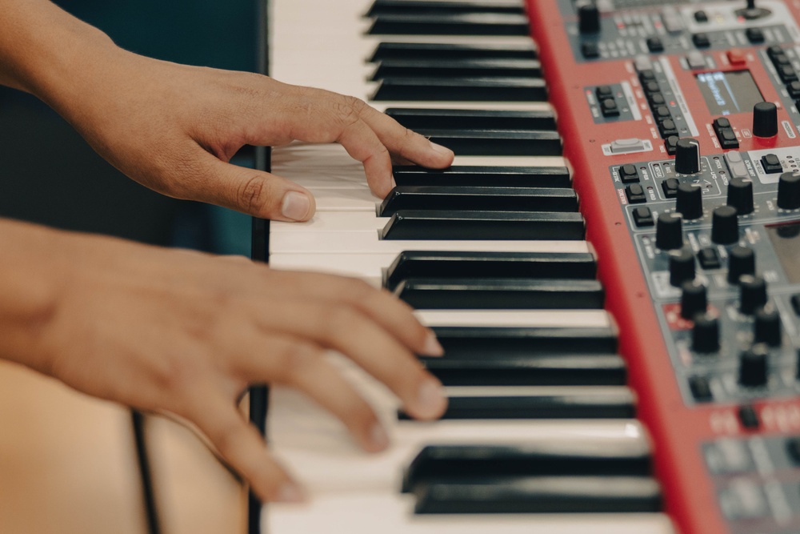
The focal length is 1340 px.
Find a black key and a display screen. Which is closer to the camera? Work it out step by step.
Black key: at (541, 495), depth ≈ 50.7 cm
Display screen: at (729, 91), depth ≈ 67.8 cm
Depths: 50.7 < 67.8
Closer: black key
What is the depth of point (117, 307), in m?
0.532
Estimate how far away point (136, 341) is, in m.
0.526
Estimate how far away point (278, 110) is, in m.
0.663
